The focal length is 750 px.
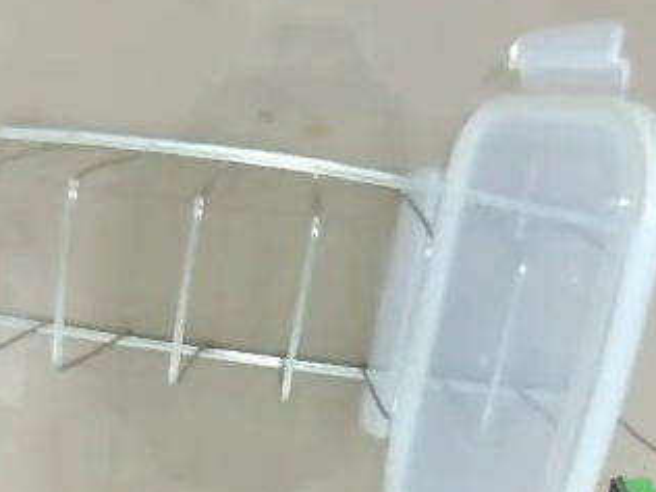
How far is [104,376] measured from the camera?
0.346 meters

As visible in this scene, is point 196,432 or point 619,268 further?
point 196,432

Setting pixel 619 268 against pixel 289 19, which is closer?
pixel 619 268

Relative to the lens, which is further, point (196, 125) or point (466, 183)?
point (196, 125)

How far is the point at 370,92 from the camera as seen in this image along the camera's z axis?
13.05 inches

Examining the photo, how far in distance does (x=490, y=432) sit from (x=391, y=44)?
17.5cm

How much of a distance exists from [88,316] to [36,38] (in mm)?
132

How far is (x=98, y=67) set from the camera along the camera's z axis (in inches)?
12.87

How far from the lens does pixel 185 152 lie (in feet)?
1.088

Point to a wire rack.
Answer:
(90, 266)

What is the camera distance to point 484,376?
0.842 feet

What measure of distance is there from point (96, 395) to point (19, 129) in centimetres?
13.0

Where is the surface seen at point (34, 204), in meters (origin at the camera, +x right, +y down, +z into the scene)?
(-0.136, -0.022, 0.334)

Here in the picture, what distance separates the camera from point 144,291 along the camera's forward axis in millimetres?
341

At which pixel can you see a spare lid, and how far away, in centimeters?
(524, 343), 23.2 centimeters

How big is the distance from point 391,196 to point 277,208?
5.1 centimetres

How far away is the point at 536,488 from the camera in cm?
21.1

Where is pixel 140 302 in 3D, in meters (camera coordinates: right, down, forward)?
(-0.087, 0.025, 0.342)

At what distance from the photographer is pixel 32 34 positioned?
32.4cm
